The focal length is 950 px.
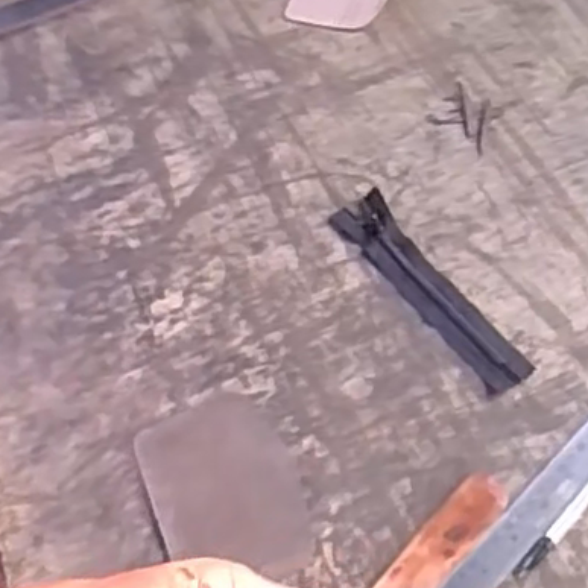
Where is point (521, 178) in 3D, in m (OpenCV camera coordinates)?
(0.173, -0.087, 0.706)

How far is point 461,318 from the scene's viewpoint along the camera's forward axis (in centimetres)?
64.4

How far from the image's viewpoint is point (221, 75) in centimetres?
81.0

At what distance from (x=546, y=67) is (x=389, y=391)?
333mm

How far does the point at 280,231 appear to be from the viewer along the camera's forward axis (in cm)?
70.6

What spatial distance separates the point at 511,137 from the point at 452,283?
14.7 centimetres

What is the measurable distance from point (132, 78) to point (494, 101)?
1.012 feet

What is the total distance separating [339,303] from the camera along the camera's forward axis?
66.5 cm

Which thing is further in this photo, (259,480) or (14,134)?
(14,134)

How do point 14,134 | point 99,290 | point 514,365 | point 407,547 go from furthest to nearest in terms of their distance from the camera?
point 14,134
point 99,290
point 514,365
point 407,547

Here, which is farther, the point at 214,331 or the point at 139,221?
the point at 139,221

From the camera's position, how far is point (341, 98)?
780 millimetres

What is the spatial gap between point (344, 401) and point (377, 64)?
321 millimetres

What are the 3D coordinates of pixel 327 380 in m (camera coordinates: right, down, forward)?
(0.023, 0.056, 0.630)

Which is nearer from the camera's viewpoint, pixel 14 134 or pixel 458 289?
pixel 458 289

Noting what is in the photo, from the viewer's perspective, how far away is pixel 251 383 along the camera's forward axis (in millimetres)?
636

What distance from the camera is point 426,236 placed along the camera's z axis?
0.69 metres

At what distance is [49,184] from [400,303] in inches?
11.77

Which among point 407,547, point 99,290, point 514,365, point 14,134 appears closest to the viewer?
point 407,547

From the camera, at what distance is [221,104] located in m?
0.79

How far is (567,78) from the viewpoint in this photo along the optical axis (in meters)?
0.76

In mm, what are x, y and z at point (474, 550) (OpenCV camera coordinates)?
(104, 147, 549)

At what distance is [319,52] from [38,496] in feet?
1.39
